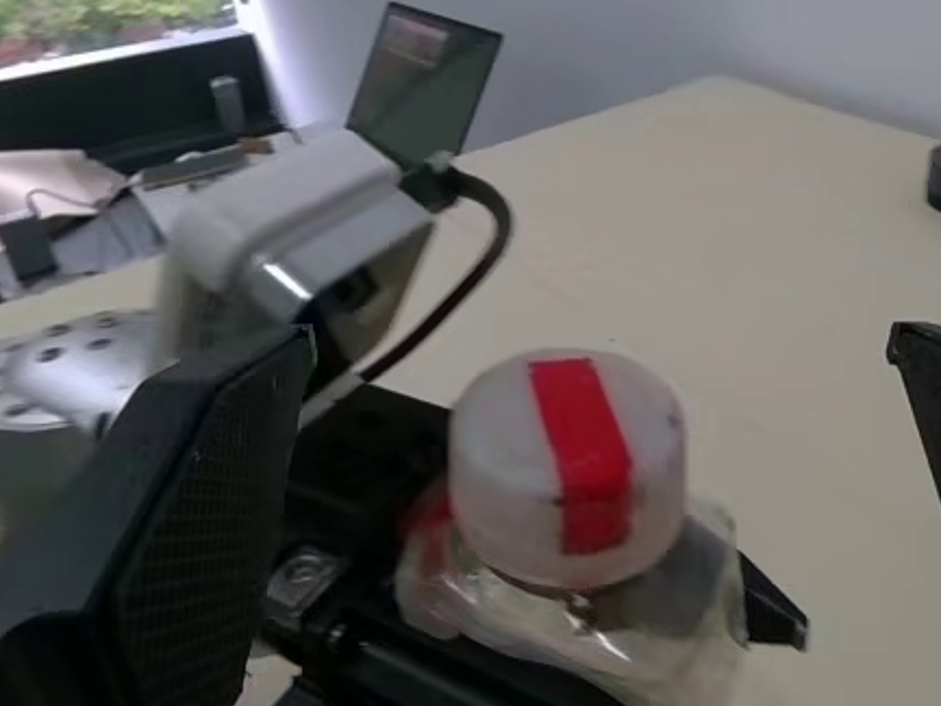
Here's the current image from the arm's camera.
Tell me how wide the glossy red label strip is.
Around 1.1 cm
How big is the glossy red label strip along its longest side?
Around 3.1 cm
